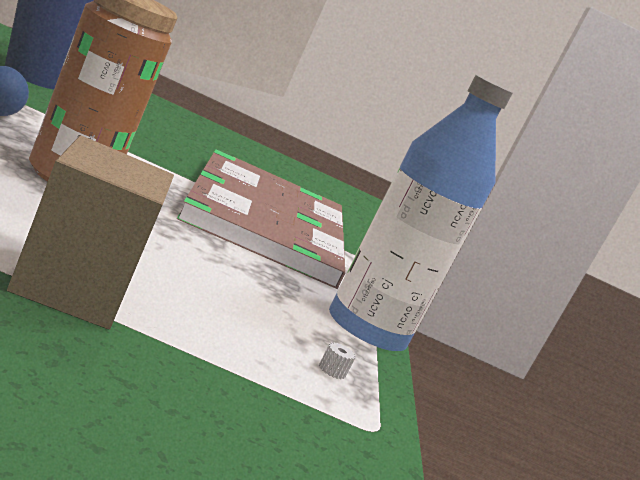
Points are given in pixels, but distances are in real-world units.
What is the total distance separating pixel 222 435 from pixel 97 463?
3.20 inches

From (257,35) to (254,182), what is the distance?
518.9cm

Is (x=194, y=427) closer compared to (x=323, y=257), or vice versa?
(x=194, y=427)

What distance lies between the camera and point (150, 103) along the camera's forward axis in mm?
1052

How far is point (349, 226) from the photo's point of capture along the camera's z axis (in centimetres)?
94.0

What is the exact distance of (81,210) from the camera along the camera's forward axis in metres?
0.474

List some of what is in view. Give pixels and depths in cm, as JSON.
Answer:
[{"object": "gear", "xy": [337, 360], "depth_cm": 57.0}, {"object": "book", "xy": [268, 217], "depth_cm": 77.6}]

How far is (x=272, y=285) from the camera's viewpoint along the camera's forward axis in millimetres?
677

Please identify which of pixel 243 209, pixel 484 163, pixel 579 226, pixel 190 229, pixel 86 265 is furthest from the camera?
pixel 579 226

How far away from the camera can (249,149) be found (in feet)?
3.482

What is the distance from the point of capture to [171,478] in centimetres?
39.9

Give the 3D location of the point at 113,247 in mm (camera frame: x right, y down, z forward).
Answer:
(-114, 4, 482)

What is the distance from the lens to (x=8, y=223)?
0.569m

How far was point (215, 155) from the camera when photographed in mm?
892

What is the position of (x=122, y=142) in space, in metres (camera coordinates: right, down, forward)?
(-0.151, -0.075, 0.668)

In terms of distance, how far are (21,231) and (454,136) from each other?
0.303 m

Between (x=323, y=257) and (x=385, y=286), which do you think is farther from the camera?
(x=323, y=257)

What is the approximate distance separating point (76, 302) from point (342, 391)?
0.178 m
